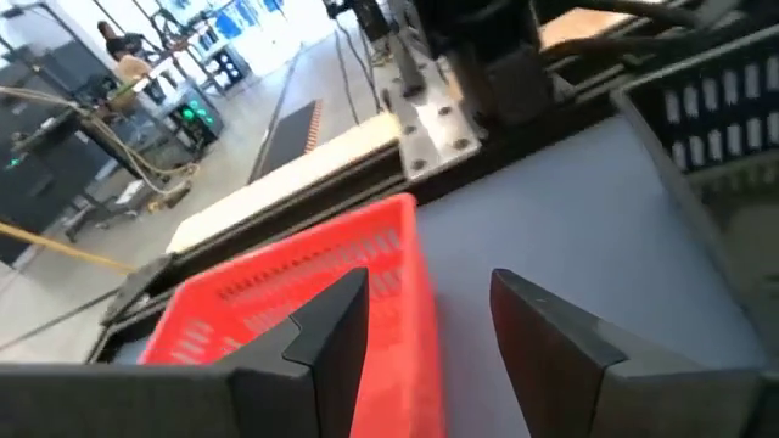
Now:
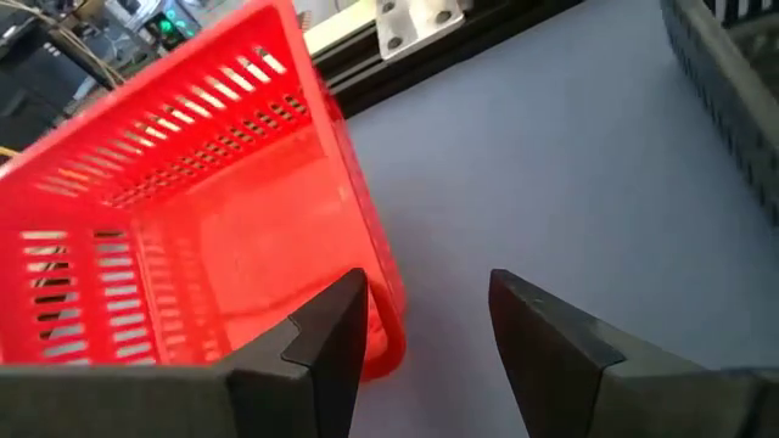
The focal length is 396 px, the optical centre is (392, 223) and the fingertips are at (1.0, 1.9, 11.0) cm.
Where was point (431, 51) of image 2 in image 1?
[452, 172]
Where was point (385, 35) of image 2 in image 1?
[409, 156]
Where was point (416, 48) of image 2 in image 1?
[439, 170]
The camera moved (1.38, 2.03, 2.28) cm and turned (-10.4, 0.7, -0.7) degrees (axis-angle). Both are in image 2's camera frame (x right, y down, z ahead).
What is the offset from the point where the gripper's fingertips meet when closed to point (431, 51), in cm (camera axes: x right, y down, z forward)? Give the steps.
Match in image 1: (452, 172)
Lens distortion: small
Without the rotation = (452, 172) rotated by (10.4, -0.7, 0.7) degrees = (451, 97)
Shift in y = 97 − 51 = 46 px
Pixels from centre = 97 − 223 = -126 px
Depth = (focal length × move down − pixels from centre × move ahead) / shift = (396 × 2.03 − (-126) × 2.28) / 46 = (803.88 − (-287.28)) / 46 = 1091.16 / 46 = 23.7 cm
Right of the camera = (x − centre x) × depth / focal length = (431 − 392) × 23.7 / 396 = 2.3 cm
Down from the camera = (y − centre y) × depth / focal length = (51 − 223) × 23.7 / 396 = -10.3 cm
Offset = (right, down, depth) − fingertips = (2.3, -10.3, 23.7) − (1.0, 1.9, 11.0) = (1.3, -12.2, 12.7) cm
Between the fingers? no
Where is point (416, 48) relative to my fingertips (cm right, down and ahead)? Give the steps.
Match in image 1: (439, 170)
Lens distortion: small
Without the rotation = (439, 170) rotated by (10.4, -0.7, 0.7) degrees = (437, 95)
Shift in y = 95 − 48 = 47 px
Pixels from centre = 95 − 223 = -128 px
Depth = (focal length × move down − pixels from centre × move ahead) / shift = (396 × 2.03 − (-128) × 2.28) / 47 = (803.88 − (-291.84)) / 47 = 1095.72 / 47 = 23.3 cm
Right of the camera = (x − centre x) × depth / focal length = (416 − 392) × 23.3 / 396 = 1.4 cm
Down from the camera = (y − centre y) × depth / focal length = (48 − 223) × 23.3 / 396 = -10.3 cm
Offset = (right, down, depth) − fingertips = (1.4, -10.3, 23.3) − (1.0, 1.9, 11.0) = (0.4, -12.2, 12.3) cm
Between the fingers? no
